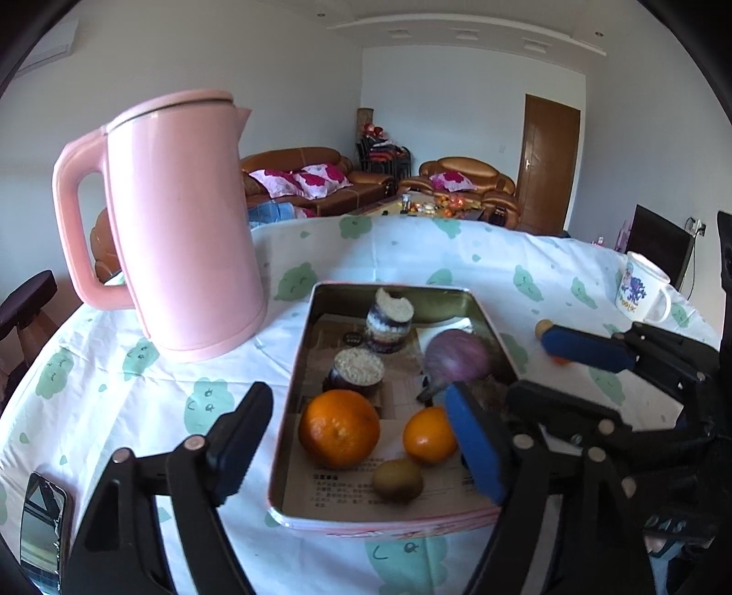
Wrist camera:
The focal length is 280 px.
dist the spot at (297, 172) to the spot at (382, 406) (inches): 112.4
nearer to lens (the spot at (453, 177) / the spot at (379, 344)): spot at (379, 344)
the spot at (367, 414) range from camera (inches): 5.8
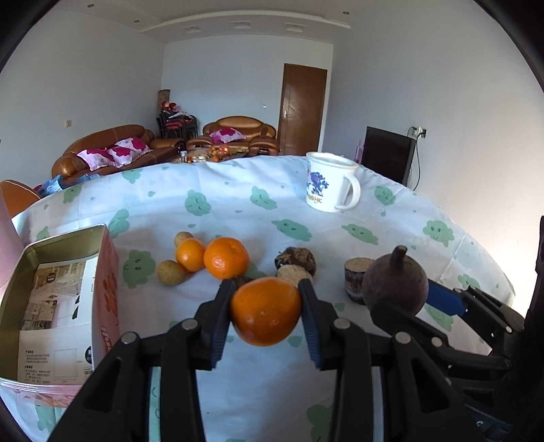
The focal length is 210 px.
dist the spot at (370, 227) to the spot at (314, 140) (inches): 167.4
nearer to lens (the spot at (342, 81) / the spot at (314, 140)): spot at (342, 81)
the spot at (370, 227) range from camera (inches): 13.2
